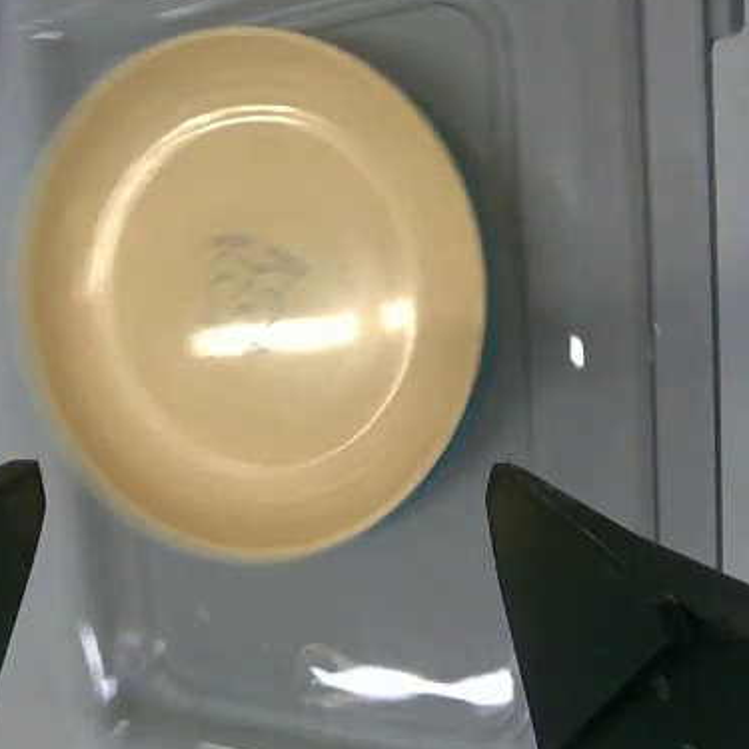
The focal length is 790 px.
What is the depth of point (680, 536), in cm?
26.4
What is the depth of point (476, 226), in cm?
25.8
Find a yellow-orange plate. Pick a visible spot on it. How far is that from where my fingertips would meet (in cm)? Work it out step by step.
Where the fingertips would meet: pixel (260, 482), depth ≈ 14.9 cm
Yellow-orange plate: pixel (254, 272), depth ≈ 30.0 cm
Forward = object depth − fingertip depth = 30.0 − 14.9 = 15.1 cm
Right of the fingertips ≈ -0.8 cm
Down from the fingertips ≈ -6.1 cm
Total distance = √(forward² + right² + down²) = √(15.1² + (-0.8)² + (-6.1)²) = 16.3 cm
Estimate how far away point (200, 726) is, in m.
0.363
